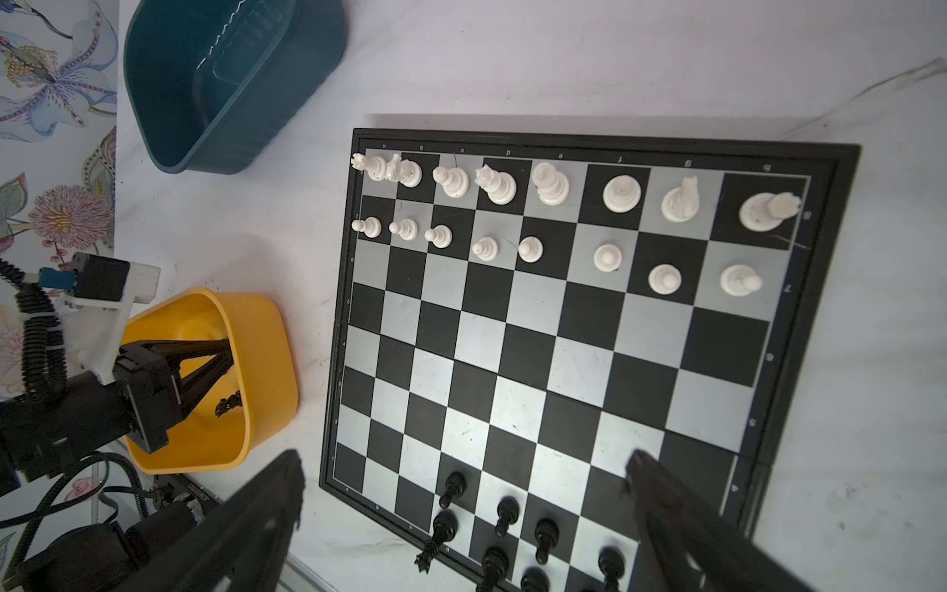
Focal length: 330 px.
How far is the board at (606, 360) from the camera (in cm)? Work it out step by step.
Real span ~ 31.9 cm
Endpoints: (334, 335), (795, 379)
Apparent span = sqrt((795 - 334)**2 + (379 - 335)**2) = 463 px
Distance from the camera = focal length * real span / apparent span = 330 * 31.9 / 463 = 22.7 cm
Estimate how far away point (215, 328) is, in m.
0.409
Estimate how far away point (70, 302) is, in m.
0.246
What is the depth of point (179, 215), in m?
0.435
